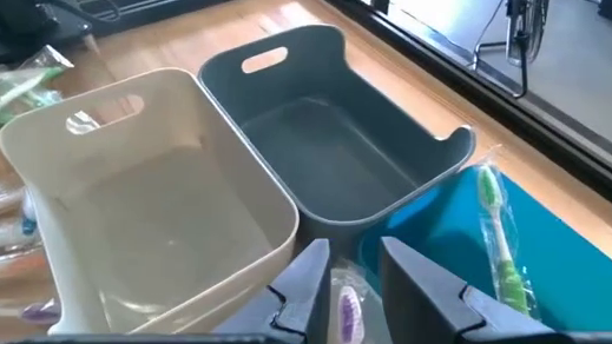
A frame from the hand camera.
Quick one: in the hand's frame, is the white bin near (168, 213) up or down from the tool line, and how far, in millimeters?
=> Down 74mm
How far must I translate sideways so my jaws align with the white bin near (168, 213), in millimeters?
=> Left 137mm
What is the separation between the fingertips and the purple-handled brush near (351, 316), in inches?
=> 4.0in
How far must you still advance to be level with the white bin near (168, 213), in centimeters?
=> 18.6cm
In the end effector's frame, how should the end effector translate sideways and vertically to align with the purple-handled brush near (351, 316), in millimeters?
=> Right 4mm, down 78mm
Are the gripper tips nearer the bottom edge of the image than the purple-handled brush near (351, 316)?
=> No
